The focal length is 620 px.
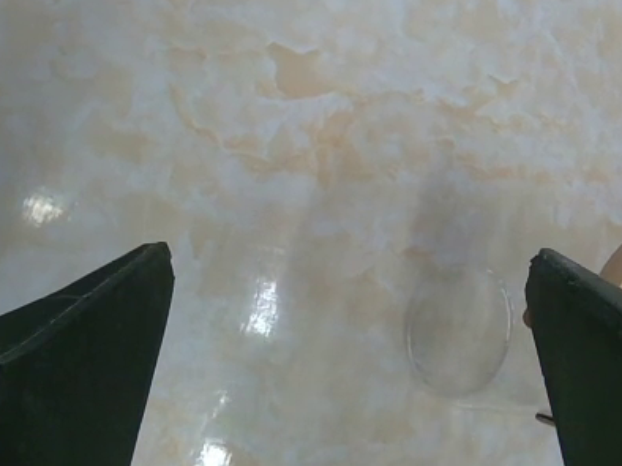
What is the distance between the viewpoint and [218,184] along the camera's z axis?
30.7 cm

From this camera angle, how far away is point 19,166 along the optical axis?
0.879ft

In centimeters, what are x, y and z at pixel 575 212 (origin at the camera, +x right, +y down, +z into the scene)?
(18.6, -1.4, 42.4)

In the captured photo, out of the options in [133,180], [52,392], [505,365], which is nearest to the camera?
[52,392]

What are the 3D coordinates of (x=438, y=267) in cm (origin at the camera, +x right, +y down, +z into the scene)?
(7.7, 2.1, 37.1)

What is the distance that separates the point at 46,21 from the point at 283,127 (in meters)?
0.121

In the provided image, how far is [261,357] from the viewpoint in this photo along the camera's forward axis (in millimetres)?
321

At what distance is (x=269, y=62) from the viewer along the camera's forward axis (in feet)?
1.040

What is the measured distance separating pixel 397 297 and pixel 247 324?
0.301ft

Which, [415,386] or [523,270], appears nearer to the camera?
[415,386]

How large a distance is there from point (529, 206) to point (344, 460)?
0.199 meters

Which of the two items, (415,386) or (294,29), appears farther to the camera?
(415,386)

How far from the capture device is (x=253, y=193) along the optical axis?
0.316 m

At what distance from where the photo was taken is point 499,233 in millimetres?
392

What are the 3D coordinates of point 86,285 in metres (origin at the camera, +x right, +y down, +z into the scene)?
(-0.042, 0.010, 0.120)

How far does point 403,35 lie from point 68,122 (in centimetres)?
19.2

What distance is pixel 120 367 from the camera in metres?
0.123

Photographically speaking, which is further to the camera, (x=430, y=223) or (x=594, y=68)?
(x=594, y=68)

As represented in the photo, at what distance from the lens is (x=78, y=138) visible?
27.8 centimetres

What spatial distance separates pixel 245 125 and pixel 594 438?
23.8 centimetres

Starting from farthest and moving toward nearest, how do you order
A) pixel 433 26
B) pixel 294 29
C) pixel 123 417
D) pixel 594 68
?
pixel 594 68 → pixel 433 26 → pixel 294 29 → pixel 123 417

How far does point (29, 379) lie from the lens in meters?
0.089

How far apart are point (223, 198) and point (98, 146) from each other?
63 millimetres
